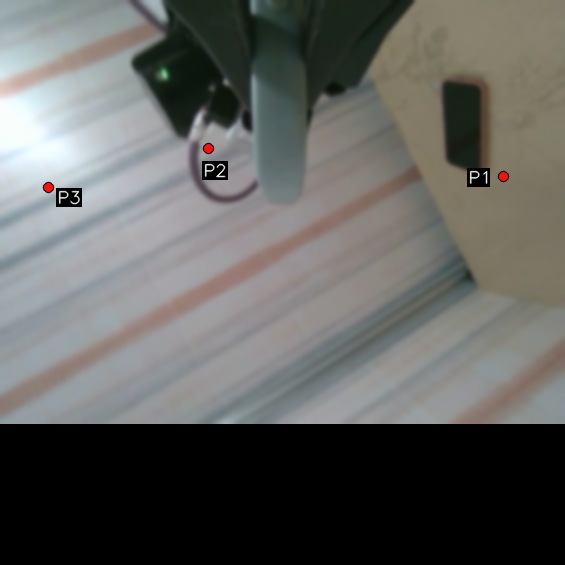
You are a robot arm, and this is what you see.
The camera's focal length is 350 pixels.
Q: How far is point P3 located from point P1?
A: 80.1 cm
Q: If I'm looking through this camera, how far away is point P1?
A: 51.9 cm
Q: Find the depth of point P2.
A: 70.9 cm
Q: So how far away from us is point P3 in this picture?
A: 65.5 cm
